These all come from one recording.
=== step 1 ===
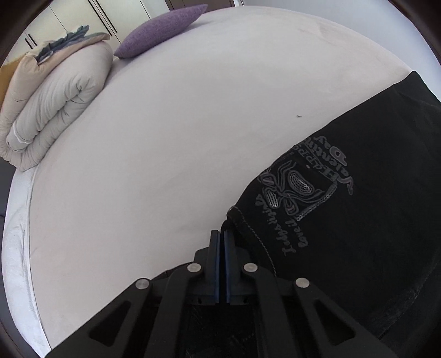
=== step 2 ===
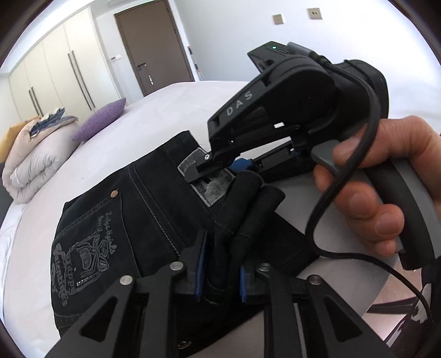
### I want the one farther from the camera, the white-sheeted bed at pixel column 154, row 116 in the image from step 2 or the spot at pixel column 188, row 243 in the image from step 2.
the white-sheeted bed at pixel column 154, row 116 in the image from step 2

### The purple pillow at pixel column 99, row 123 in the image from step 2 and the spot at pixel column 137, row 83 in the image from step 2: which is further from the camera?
the spot at pixel column 137, row 83 in the image from step 2

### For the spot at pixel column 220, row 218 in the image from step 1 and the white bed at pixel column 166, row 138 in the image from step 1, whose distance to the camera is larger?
the white bed at pixel column 166, row 138 in the image from step 1

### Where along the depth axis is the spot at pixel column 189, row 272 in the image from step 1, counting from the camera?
75 millimeters

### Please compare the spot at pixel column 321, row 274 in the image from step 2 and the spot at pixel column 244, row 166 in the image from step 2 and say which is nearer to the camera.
the spot at pixel column 321, row 274 in the image from step 2

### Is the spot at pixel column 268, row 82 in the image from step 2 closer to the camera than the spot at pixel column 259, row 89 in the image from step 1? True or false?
true

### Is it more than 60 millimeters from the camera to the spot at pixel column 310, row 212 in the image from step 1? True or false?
true

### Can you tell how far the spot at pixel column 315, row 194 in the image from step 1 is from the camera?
132 millimeters

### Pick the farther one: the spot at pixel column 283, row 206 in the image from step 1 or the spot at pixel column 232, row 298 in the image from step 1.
the spot at pixel column 283, row 206 in the image from step 1

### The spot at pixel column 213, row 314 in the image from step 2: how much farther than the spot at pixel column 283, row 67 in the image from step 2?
25 millimeters

